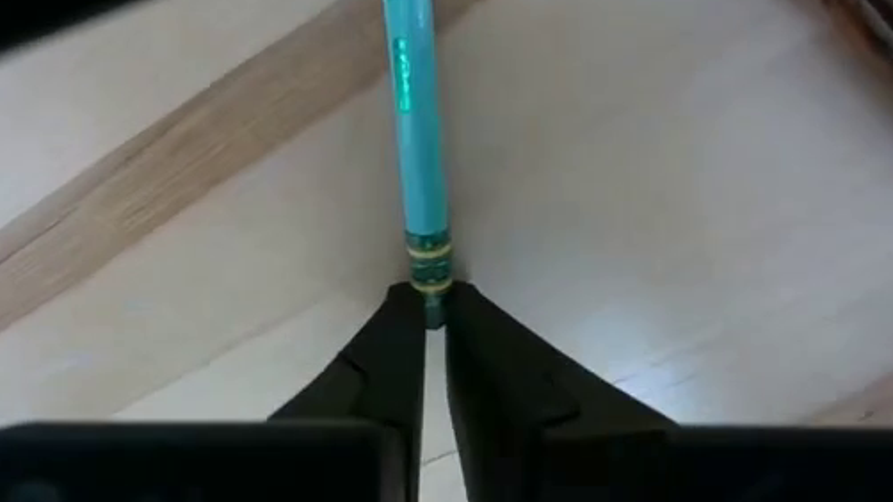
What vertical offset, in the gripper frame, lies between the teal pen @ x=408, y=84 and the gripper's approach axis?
Up: 0.045 m.
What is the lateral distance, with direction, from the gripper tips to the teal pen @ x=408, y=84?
Left: 0.007 m.
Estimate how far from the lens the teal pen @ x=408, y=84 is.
0.079 m.
